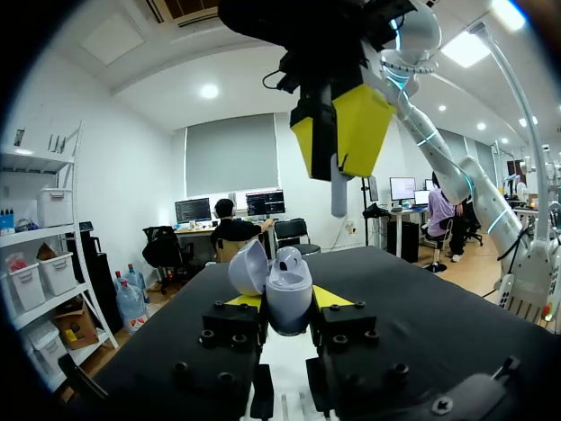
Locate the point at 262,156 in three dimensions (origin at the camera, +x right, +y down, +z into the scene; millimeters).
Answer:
(-288, -847, 2914)

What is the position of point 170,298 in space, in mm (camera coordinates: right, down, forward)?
(-1274, 990, 1742)

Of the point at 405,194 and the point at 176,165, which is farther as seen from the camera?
the point at 176,165

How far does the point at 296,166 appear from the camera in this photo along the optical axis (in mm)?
2932

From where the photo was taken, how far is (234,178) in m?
2.917

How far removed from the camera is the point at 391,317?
244 mm

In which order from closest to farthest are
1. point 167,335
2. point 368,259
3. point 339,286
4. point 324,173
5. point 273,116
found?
point 324,173, point 167,335, point 339,286, point 368,259, point 273,116

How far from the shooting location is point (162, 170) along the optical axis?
2.626 metres

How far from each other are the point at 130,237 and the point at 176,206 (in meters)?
0.933

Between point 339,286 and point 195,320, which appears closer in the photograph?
point 195,320

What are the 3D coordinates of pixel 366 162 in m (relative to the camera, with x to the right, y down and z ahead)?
(0.038, -0.021, 0.075)

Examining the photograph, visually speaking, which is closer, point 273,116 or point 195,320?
point 195,320

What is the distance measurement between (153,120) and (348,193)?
11.234ft

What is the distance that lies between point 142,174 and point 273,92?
213.4 centimetres

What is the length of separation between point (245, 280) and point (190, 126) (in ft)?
11.676

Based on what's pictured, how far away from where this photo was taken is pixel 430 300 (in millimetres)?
249

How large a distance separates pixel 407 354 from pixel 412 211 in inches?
92.95

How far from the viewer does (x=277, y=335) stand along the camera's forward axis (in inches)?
9.88

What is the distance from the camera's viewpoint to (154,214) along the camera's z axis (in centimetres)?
236.5

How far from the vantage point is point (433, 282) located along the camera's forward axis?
12.14 inches

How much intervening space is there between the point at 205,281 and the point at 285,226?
1.250 metres

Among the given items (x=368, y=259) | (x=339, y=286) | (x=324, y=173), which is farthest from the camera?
(x=368, y=259)

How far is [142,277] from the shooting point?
1622 mm
